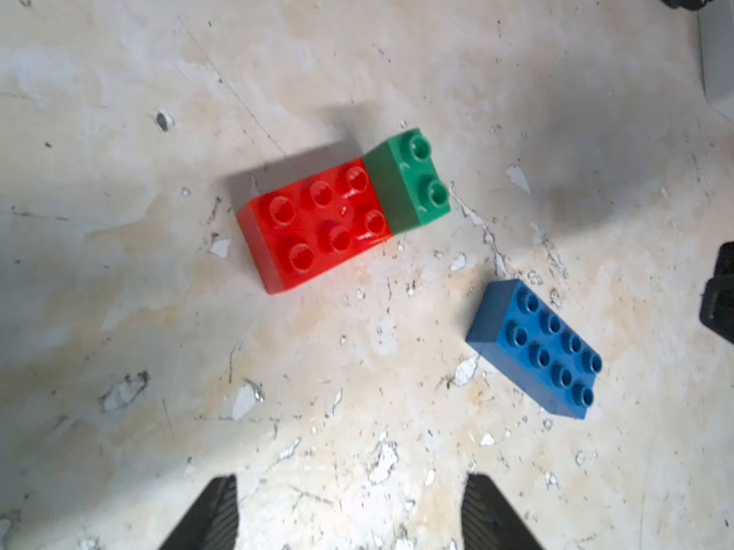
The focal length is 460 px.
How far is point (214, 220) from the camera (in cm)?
16.5
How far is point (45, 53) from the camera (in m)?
0.148
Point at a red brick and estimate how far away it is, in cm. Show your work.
Location: (316, 223)
Opposite edges: (250, 252), (378, 199)
Size in pixels = sqrt((378 - 250)^2 + (252 - 199)^2) = 139 px
True size ≈ 5.1 cm
Distance from the camera = focal length * true size / size in pixels = 460 * 5.1 / 139 = 16.9 cm
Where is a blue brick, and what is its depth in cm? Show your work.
Location: (538, 348)
Opposite edges: (480, 300), (594, 399)
Size in pixels = sqrt((594 - 480)^2 + (399 - 300)^2) = 151 px
True size ≈ 6.8 cm
Distance from the camera = focal length * true size / size in pixels = 460 * 6.8 / 151 = 20.7 cm
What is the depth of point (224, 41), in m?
0.178
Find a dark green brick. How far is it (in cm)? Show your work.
Location: (407, 183)
Opposite edges: (377, 194), (435, 170)
Size in pixels = sqrt((435 - 377)^2 + (194 - 170)^2) = 63 px
True size ≈ 2.3 cm
Distance from the camera = focal length * true size / size in pixels = 460 * 2.3 / 63 = 16.8 cm
